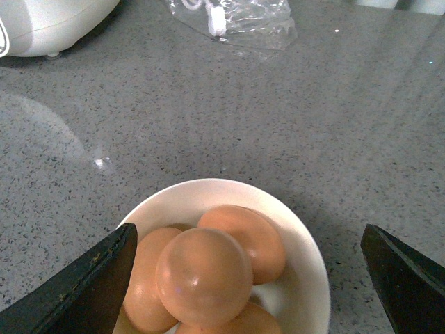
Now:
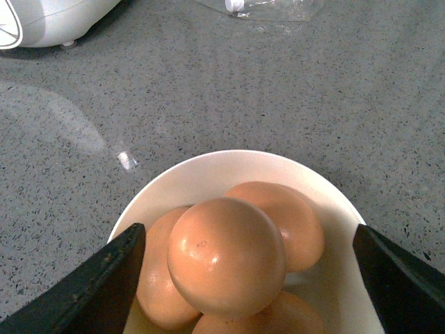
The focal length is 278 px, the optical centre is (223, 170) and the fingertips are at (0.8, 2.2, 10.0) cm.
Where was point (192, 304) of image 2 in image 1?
[175, 315]
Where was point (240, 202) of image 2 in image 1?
[216, 233]
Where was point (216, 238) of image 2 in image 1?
[197, 266]
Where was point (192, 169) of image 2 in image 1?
[176, 195]
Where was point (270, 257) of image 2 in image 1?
[239, 279]
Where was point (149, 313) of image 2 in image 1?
[135, 321]
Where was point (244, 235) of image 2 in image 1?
[219, 263]
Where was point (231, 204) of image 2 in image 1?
[210, 237]
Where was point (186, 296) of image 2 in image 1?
[170, 309]
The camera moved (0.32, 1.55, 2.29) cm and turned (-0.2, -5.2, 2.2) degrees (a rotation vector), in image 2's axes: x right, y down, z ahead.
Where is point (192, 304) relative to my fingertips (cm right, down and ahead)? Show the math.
In image 1: (175, 315)
Lens distortion: small
With the camera's turn undone = (175, 315) rotated by (0.2, 5.2, -2.2) degrees = (206, 313)
Shift in x = 206 - 192 = 14 px
Pixels from centre = 206 - 223 = -17 px
Depth = (focal length * move right - pixels from centre * move ahead) / shift = (278 * 0.32 - (-17) * 2.29) / 14 = (88.96 - (-38.93)) / 14 = 127.89 / 14 = 9.1 cm
Right of the camera = (x - centre x) * depth / focal length = (192 - 223) * 9.1 / 278 = -1.0 cm
Down from the camera = (y - centre y) * depth / focal length = (304 - 170) * 9.1 / 278 = 4.4 cm
From the fingertips = (right, down, depth) - fingertips = (-1.0, 4.4, 9.1) - (0.8, 2.2, 10.0) = (-1.8, 2.2, -0.9) cm
If I closed now, would that point be between the fingertips? maybe
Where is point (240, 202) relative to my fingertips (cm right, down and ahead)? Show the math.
In image 1: (216, 233)
Lens distortion: small
With the camera's turn undone = (216, 233) rotated by (0.2, 5.2, -2.2) degrees = (244, 232)
Shift in y = 232 - 202 = 30 px
Pixels from centre = 232 - 170 = 62 px
Depth = (focal length * move down - pixels from centre * move ahead) / shift = (278 * 1.55 - 62 * 2.29) / 30 = (430.9 - 141.98) / 30 = 288.92 / 30 = 9.6 cm
Right of the camera = (x - centre x) * depth / focal length = (240 - 223) * 9.6 / 278 = 0.6 cm
Down from the camera = (y - centre y) * depth / focal length = (202 - 170) * 9.6 / 278 = 1.1 cm
From the fingertips = (right, down, depth) - fingertips = (0.6, 1.1, 9.6) - (0.8, 2.2, 10.0) = (-0.2, -1.1, -0.4) cm
If I closed now, would that point be between the fingertips? maybe
